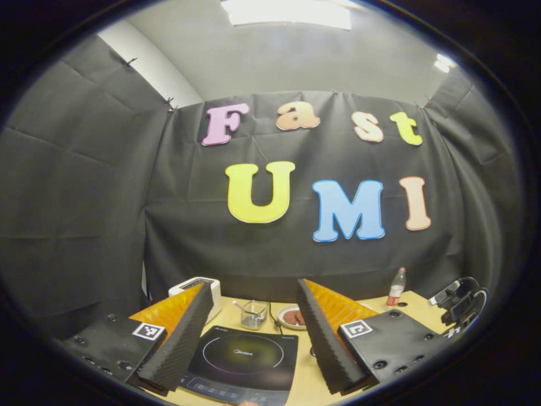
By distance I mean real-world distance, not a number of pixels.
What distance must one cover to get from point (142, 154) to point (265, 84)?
6.853ft

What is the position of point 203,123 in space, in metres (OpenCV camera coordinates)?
(-0.436, -0.618, 1.049)

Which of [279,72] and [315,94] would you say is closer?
[315,94]

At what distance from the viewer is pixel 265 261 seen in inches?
33.23

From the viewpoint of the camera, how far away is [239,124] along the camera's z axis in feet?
3.306

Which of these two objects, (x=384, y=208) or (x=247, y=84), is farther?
(x=247, y=84)

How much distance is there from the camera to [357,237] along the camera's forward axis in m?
0.799

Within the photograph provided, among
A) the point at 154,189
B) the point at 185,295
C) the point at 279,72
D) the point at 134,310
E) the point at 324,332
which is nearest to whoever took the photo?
the point at 324,332

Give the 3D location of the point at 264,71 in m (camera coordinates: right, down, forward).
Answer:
(-0.019, -1.978, 1.800)

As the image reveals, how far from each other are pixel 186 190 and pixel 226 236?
389 millimetres

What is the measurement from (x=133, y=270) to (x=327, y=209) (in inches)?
43.74

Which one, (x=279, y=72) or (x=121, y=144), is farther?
(x=279, y=72)

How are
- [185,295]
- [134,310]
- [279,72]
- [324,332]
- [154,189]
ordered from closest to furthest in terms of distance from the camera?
[324,332]
[185,295]
[134,310]
[154,189]
[279,72]

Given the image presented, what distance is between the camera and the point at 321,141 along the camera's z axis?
3.041ft

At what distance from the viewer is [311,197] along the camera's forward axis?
0.871m

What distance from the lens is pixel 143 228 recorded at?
34.30 inches

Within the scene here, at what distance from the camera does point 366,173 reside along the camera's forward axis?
86.0cm

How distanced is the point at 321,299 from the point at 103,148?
1.071 meters

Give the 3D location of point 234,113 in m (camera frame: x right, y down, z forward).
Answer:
(-0.221, -0.662, 1.024)

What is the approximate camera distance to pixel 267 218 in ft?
2.915

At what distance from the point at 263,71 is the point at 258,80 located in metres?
0.200

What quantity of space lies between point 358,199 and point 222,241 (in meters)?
0.733

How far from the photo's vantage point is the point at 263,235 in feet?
2.851
